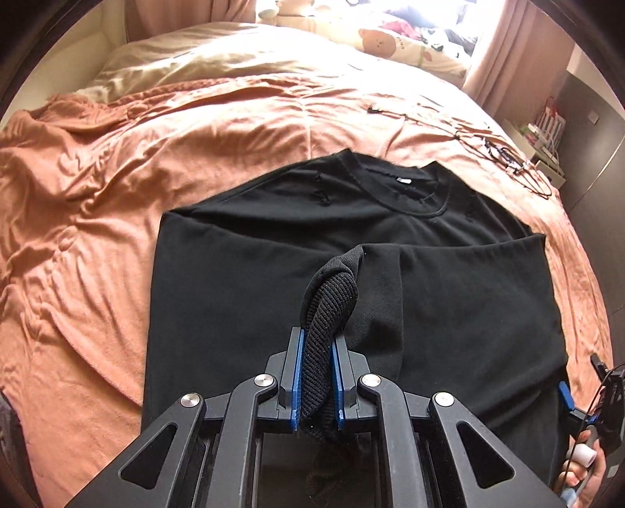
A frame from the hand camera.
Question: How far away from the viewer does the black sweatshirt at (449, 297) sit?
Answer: The estimated depth of the black sweatshirt at (449, 297) from the camera is 244 millimeters.

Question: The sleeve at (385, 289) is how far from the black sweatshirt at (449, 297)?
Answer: The actual distance between the black sweatshirt at (449, 297) and the sleeve at (385, 289) is close to 97 millimeters.

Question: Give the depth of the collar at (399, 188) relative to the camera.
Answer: The collar at (399, 188) is at a depth of 300 millimeters.

